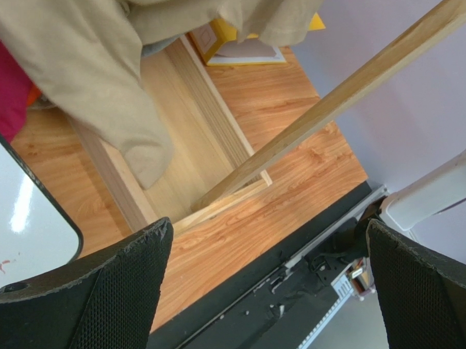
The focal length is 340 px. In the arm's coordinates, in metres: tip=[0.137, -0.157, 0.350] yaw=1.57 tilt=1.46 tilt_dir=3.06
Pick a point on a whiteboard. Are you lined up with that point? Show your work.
Whiteboard: at (8, 234)
Going straight down, the gripper lands at: (95, 323)
Offset right in the image ≈ -0.109 m
Offset up in the image ≈ 0.058 m
Image right, in the arm's axes = (cos(yaw), sin(yaw)) = (cos(1.57), sin(1.57)) = (0.001, 1.000)
Image up, in the arm's axes = (-sin(yaw), cos(yaw)) = (-1.000, 0.001)
Move = offset right * image right + offset up * image up = -0.109 * (0.001, 1.000) + 0.058 * (-1.000, 0.001) = (-0.058, -0.109) m
New position = tip + move = (0.137, -0.157) + (-0.058, -0.109) = (0.079, -0.266) m
Length of the move = sqrt((-0.058)^2 + (-0.109)^2) = 0.123 m
Lined up (within 0.02 m)? 0.123 >= 0.02, so no
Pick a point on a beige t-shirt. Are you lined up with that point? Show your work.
Beige t-shirt: at (74, 36)
Going straight down, the gripper lands at: (95, 323)
Offset right in the image ≈ -0.129 m
Offset up in the image ≈ 0.290 m
Image right, in the arm's axes = (cos(yaw), sin(yaw)) = (cos(1.57), sin(1.57)) = (0.001, 1.000)
Image up, in the arm's axes = (-sin(yaw), cos(yaw)) = (-1.000, 0.001)
Move = offset right * image right + offset up * image up = -0.129 * (0.001, 1.000) + 0.290 * (-1.000, 0.001) = (-0.290, -0.129) m
New position = tip + move = (0.137, -0.157) + (-0.290, -0.129) = (-0.153, -0.286) m
Length of the move = sqrt((-0.290)^2 + (-0.129)^2) = 0.317 m
Lined up (within 0.02 m)? 0.317 >= 0.02, so no
